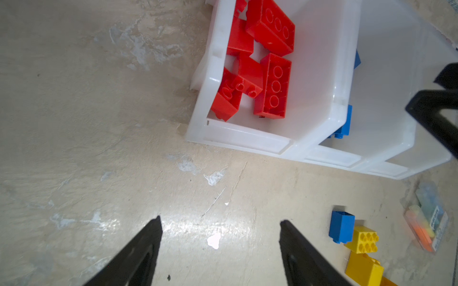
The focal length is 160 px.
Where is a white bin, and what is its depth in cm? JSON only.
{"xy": [399, 44], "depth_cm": 19.6}
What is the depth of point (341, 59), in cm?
14.2
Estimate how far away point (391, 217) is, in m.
0.312
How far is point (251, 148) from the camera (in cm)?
16.5
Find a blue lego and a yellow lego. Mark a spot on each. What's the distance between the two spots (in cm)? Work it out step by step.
Blue lego: at (342, 219), depth ≈ 24.2 cm
Yellow lego: at (365, 240), depth ≈ 25.2 cm
Difference in the image plane ≈ 5.6 cm
Depth difference = 25.2 - 24.2 = 1.0 cm
Total distance = √(difference in the image plane² + depth difference²) = √(5.6² + 1.0²) = 5.7 cm
